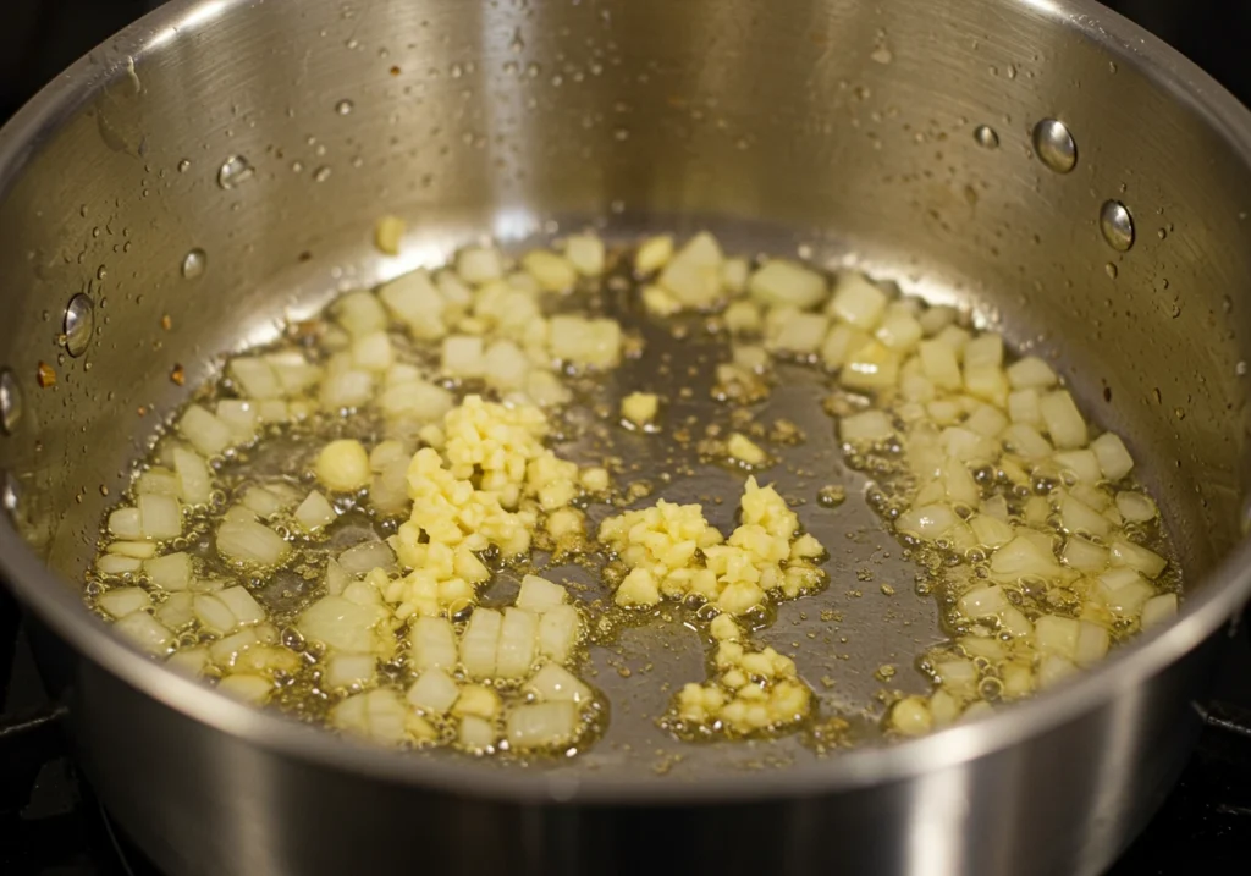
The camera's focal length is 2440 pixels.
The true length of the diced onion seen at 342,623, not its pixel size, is 1.4 centimetres.
